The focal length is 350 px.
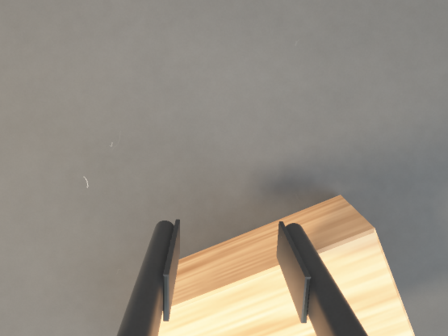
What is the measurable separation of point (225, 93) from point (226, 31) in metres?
0.030

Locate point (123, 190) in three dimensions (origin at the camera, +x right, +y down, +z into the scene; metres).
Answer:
(-0.054, 0.012, 0.187)

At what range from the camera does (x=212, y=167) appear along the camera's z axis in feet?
0.603

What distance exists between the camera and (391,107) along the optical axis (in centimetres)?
17.7

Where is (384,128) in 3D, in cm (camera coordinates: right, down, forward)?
(8.2, -2.1, 18.0)

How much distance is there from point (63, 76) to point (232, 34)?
8.8 cm

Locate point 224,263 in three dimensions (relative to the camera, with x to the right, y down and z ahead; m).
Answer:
(0.000, 0.046, 0.171)

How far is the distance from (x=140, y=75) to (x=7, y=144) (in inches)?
3.18

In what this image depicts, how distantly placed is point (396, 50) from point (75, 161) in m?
0.172

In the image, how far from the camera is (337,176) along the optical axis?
18.6 centimetres

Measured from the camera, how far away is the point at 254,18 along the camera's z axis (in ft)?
0.542

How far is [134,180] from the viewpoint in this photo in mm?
185

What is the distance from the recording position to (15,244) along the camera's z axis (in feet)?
0.636

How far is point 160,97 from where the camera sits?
0.572 feet

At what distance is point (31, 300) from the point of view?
20.3 cm

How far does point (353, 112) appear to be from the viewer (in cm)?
17.7
